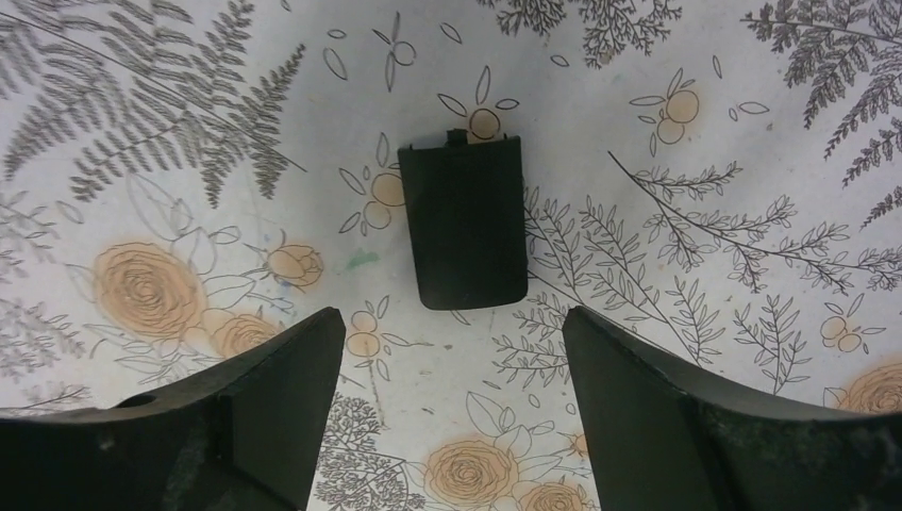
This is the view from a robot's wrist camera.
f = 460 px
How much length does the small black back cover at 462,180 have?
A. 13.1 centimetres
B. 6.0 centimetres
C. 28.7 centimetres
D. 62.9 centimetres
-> B
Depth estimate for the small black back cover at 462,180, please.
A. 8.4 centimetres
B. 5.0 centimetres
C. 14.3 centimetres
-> C
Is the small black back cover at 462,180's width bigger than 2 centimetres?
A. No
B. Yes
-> B
